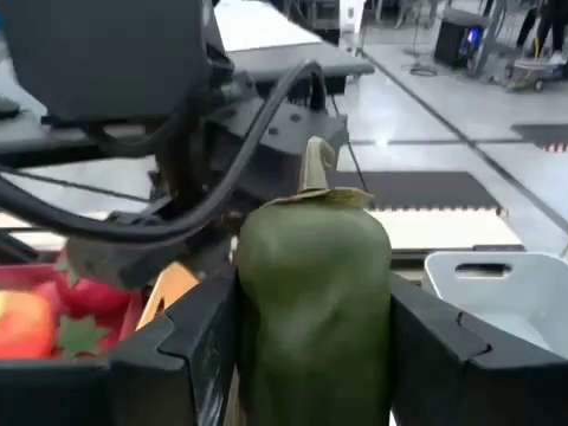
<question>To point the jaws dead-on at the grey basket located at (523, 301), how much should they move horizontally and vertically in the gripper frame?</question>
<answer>It's 26 cm right and 17 cm down in the gripper's frame.</answer>
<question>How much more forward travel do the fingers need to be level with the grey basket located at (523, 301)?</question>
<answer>Around 25 cm to go.</answer>
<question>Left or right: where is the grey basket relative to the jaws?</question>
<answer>Right, no doubt.</answer>
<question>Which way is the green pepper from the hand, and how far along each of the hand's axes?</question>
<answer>0 cm right, 2 cm up and 2 cm back.</answer>
